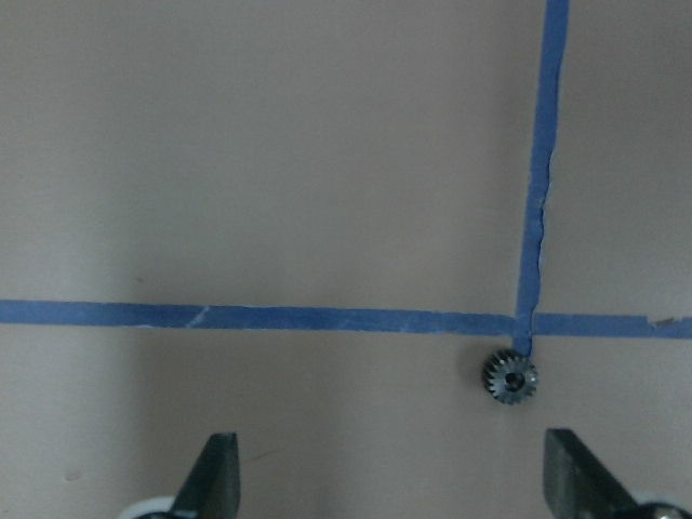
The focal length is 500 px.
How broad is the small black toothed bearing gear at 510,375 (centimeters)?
around 2.5 cm

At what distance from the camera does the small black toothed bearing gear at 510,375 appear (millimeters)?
around 218 mm

